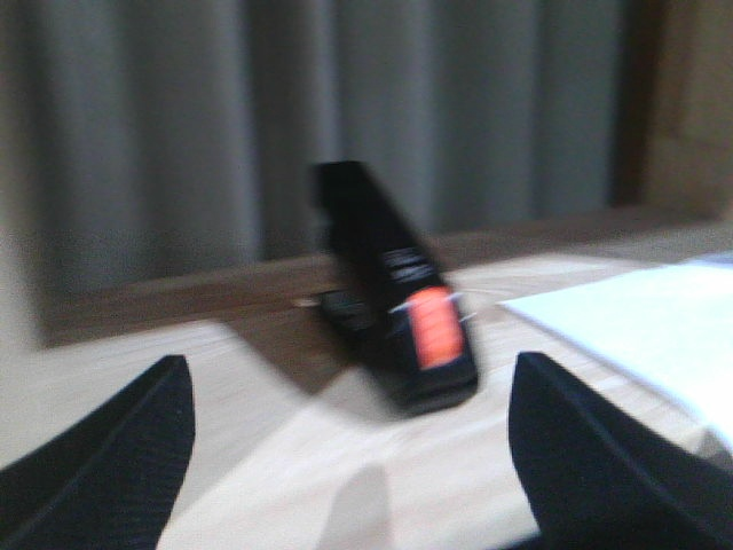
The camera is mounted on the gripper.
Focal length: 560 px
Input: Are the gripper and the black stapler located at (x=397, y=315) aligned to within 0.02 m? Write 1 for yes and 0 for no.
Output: 0
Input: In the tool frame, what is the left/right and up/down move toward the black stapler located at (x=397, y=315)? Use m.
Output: right: 0.021 / down: 0.043
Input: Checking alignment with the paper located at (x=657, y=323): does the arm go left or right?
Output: right
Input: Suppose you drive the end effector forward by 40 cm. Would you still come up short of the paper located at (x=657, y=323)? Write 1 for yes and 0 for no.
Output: 0
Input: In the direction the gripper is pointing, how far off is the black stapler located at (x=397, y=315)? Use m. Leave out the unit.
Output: 0.111
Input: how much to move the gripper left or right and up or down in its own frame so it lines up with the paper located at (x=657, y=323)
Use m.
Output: right: 0.175 / down: 0.086
